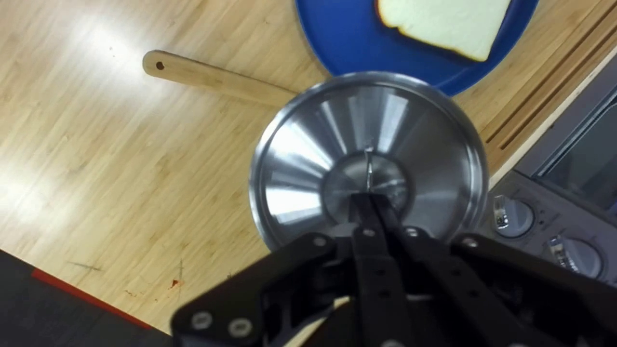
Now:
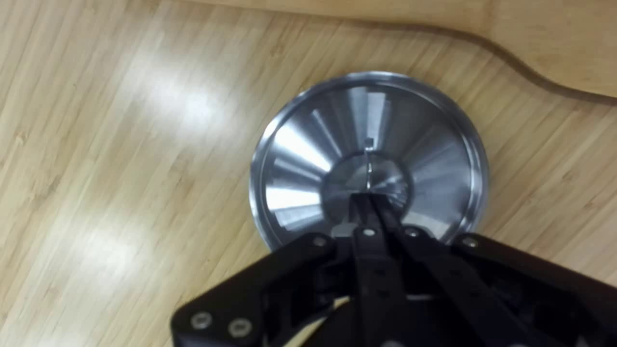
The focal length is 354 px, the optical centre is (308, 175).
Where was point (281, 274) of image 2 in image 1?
on the gripper
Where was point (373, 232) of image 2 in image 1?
on the gripper
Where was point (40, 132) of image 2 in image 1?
[79, 135]
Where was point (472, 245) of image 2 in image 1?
on the gripper
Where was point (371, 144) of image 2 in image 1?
moved
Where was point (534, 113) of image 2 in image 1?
hidden
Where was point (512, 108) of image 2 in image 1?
hidden
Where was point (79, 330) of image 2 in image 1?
[84, 252]
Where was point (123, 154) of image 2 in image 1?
[129, 152]
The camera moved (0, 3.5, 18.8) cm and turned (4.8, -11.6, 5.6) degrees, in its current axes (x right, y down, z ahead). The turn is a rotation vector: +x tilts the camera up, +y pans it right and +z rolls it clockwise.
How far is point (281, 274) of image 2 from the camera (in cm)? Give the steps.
Match in image 1: it moves with the camera, so can't triangulate
Estimated depth: about 10.2 cm
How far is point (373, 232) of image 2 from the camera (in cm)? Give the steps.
Match in image 1: it moves with the camera, so can't triangulate
Estimated depth: about 12.7 cm
